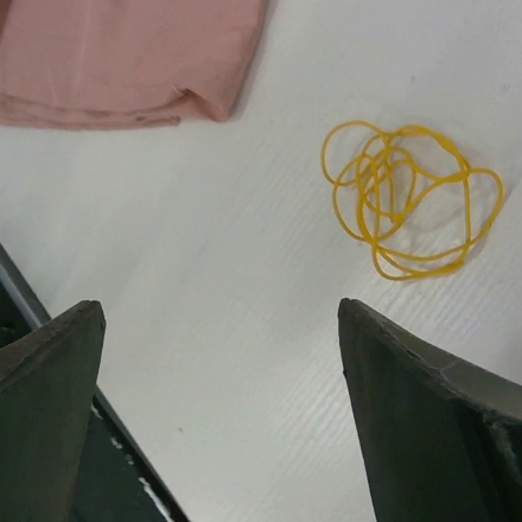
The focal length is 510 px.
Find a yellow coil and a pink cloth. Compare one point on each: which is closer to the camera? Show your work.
Yellow coil: at (367, 174), depth ≈ 26.2 cm
Pink cloth: at (83, 46), depth ≈ 40.1 cm
Compare the depths: 26.2 < 40.1
Closer to the camera: yellow coil
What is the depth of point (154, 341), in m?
0.332
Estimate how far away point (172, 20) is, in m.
0.349
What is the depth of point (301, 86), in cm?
29.3
